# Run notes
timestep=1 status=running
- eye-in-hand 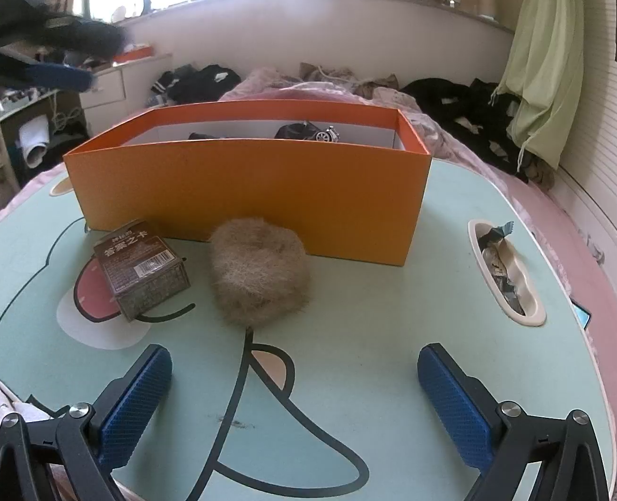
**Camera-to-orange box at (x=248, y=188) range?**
about 14.6 centimetres

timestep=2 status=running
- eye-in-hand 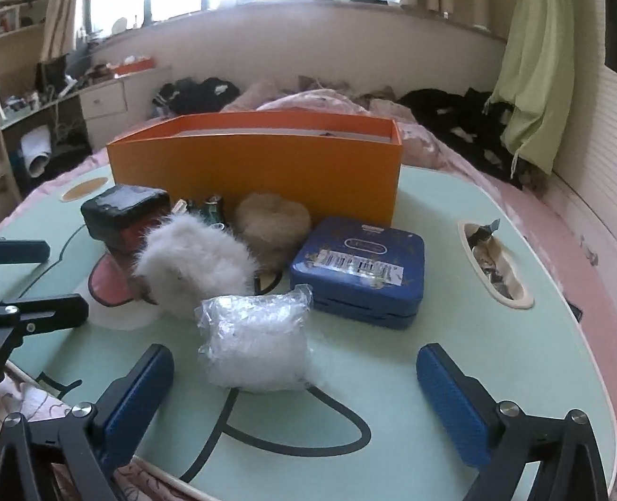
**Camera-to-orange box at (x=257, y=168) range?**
about 17.9 centimetres

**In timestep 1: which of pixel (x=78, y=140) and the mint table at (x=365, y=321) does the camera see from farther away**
pixel (x=78, y=140)

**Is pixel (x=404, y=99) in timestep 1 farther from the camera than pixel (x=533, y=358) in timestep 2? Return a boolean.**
true

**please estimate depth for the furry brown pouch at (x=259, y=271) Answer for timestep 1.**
about 11.9 centimetres

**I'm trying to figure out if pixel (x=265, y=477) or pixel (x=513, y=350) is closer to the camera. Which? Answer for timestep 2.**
pixel (x=265, y=477)

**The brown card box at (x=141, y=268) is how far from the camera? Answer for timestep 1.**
about 12.7 centimetres

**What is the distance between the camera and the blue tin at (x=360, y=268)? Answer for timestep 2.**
about 13.2 centimetres

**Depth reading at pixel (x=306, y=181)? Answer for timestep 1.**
about 13.8 centimetres

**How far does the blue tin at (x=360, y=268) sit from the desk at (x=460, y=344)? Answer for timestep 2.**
about 6.3 centimetres

